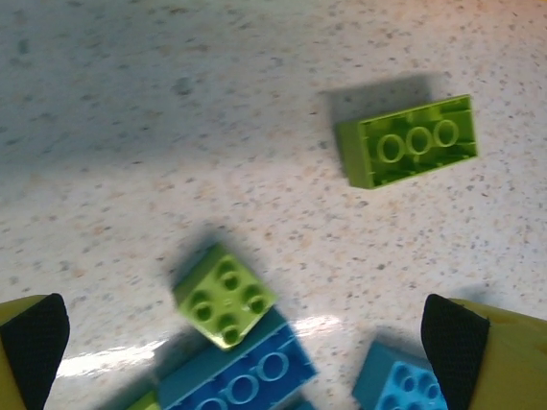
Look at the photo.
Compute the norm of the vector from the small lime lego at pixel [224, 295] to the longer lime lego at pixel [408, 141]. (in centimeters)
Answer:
Approx. 10.8 cm
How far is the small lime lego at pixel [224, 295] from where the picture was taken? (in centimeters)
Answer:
Approx. 15.6 cm
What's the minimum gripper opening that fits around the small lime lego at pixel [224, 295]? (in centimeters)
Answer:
Approx. 3.6 cm
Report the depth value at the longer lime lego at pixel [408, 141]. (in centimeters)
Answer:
Approx. 17.2 cm
